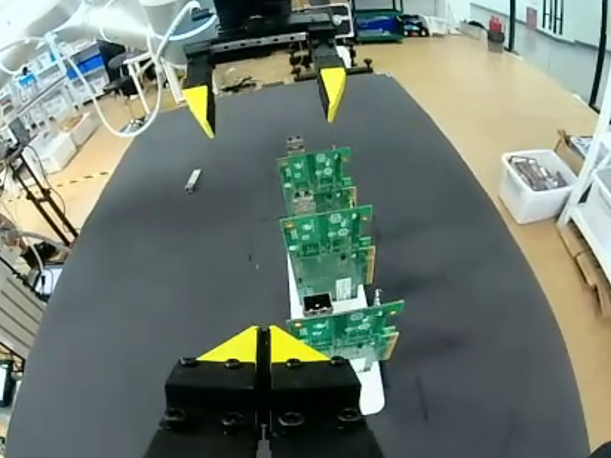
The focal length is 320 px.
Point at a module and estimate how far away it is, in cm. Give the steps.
Pixel: (316, 186)
Edge pixels: (282, 186), (348, 177)
Span in the image = sqrt((348 - 282)^2 + (186 - 177)^2) = 67 px
True span: about 6.1 cm
Depth = focal length * true span / span in the image = 320 * 6.1 / 67 = 29.1 cm
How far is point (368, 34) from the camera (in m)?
3.23
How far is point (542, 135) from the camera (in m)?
1.56
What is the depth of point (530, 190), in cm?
104.5
